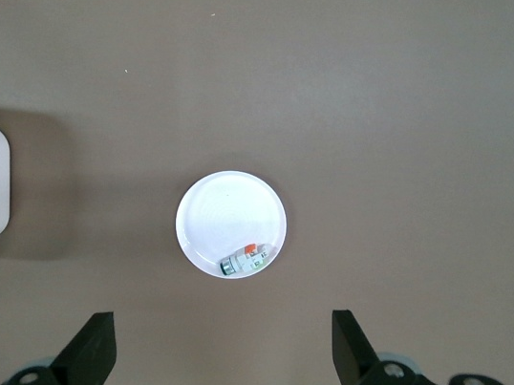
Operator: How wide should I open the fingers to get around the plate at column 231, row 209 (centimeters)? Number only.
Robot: 18.5
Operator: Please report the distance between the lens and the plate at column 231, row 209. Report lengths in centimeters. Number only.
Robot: 62.8
